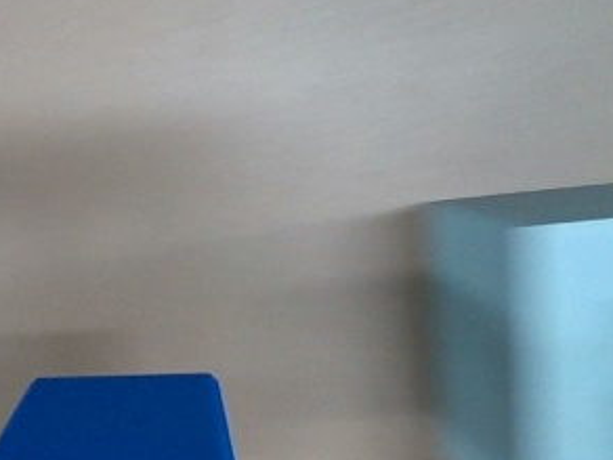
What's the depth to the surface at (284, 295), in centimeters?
Approximately 28.1 centimeters
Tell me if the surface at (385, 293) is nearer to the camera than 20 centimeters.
No
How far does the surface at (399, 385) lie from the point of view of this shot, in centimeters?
Approximately 29.1 centimeters
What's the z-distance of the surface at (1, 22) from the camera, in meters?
Approximately 0.255 meters
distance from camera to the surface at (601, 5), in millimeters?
Approximately 288 millimeters
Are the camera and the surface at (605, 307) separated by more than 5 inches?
Yes
